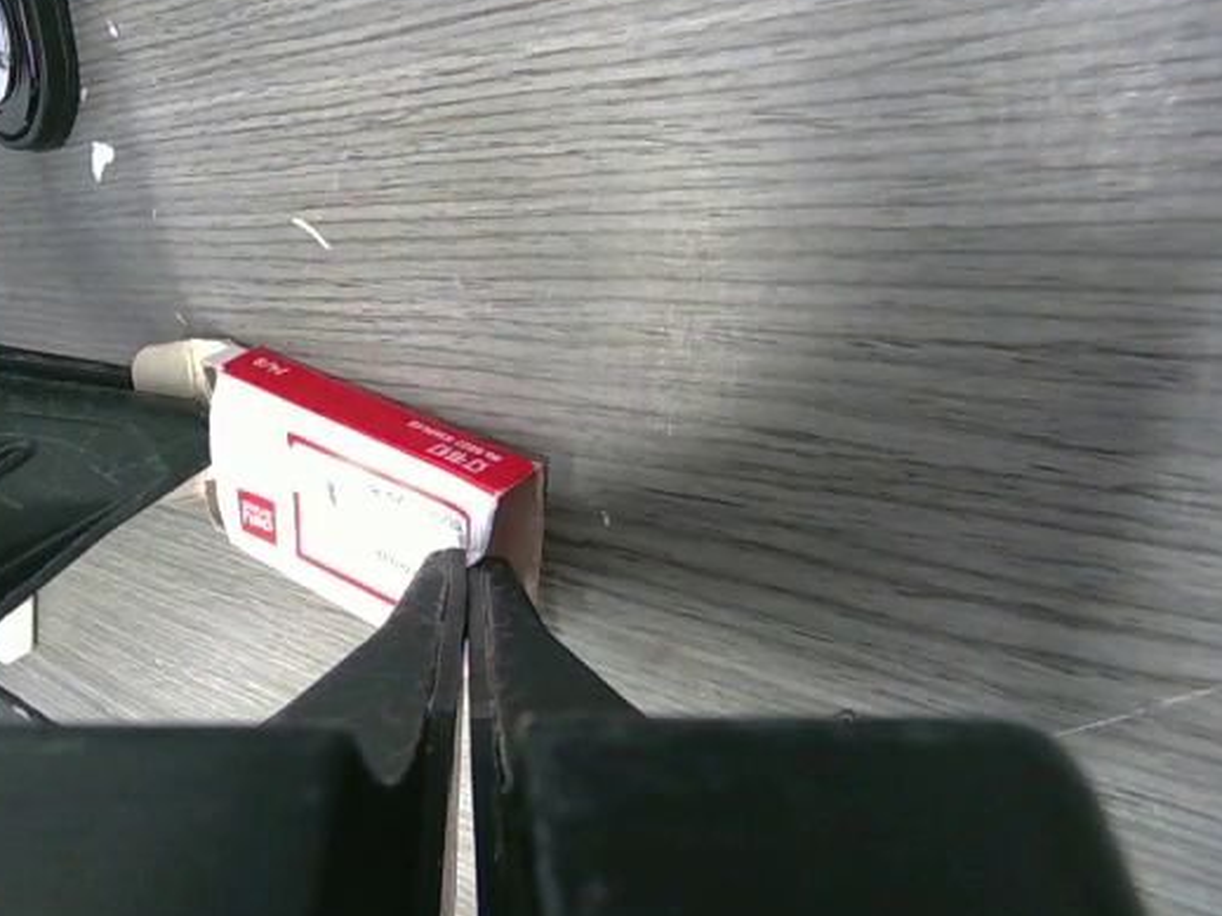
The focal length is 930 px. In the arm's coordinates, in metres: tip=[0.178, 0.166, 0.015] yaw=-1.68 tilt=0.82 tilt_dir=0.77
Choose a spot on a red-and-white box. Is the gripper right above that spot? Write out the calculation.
Red-and-white box: pixel (340, 483)
Going straight down, the gripper lands at: (501, 556)
Error right in the image ≈ -0.025 m
Error up in the image ≈ 0.010 m
Image right, in the arm's axes = (cos(yaw), sin(yaw)) = (cos(-1.68), sin(-1.68)) = (-0.109, -0.994)
Image up, in the arm's axes = (-sin(yaw), cos(yaw)) = (0.994, -0.109)
Move = error right × image right + error up × image up = -0.025 × (-0.109, -0.994) + 0.010 × (0.994, -0.109) = (0.013, 0.024) m
New position = tip + move = (0.178, 0.166) + (0.013, 0.024) = (0.191, 0.190) m
Length of the move = √(0.013² + 0.024²) = 0.027 m
Lined up (within 0.02 m)? 0.027 ≥ 0.02, so no
